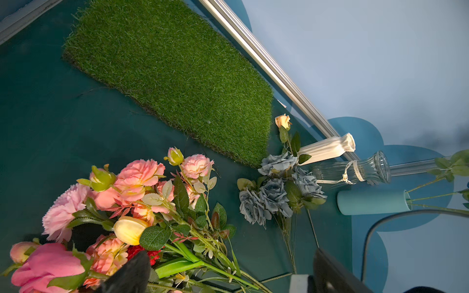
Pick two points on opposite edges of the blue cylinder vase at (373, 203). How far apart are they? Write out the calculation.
Real size ≈ 8.1 cm
Opposite edges: (373, 190), (374, 213)
Size in the image = √((374 − 373)² + (213 − 190)²) = 23 px
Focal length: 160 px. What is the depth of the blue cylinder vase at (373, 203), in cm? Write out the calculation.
Depth = focal length × real size / size in the image = 160 × 8.1 / 23 = 56.3 cm
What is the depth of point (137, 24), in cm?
34.5
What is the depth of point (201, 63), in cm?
41.8
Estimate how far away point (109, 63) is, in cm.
30.5
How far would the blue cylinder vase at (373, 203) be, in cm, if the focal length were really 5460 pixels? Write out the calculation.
Depth = focal length × real size / size in the image = 5460 × 8.1 / 23 = 1922.9 cm
